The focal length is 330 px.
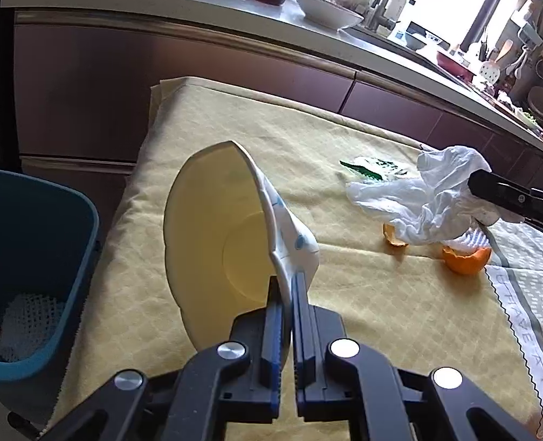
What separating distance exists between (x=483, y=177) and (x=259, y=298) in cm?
16.3

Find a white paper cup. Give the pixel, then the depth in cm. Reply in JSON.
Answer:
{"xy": [221, 233], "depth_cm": 14.5}

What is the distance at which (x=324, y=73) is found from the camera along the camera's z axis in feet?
2.113

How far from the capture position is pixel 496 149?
1.038m

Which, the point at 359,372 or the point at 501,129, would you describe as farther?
the point at 501,129

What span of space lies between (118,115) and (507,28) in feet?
6.069

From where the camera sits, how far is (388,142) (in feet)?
1.569

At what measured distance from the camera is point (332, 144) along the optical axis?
411 millimetres

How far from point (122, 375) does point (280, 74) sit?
2.121 feet

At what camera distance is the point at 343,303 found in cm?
23.6

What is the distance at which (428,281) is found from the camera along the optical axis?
0.943ft

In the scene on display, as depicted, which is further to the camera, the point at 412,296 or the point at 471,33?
the point at 471,33

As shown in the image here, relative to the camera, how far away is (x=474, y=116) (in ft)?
2.856

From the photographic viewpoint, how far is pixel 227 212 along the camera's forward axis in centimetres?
14.3

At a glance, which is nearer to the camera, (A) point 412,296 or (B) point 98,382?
(B) point 98,382

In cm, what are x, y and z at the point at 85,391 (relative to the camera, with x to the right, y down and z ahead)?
(-9.5, 8.8, 13.4)

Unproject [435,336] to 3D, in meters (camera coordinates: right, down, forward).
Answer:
(0.135, 0.099, 0.241)

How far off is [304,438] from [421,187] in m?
0.173

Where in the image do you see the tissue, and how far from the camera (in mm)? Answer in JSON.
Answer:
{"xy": [426, 195], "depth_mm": 202}
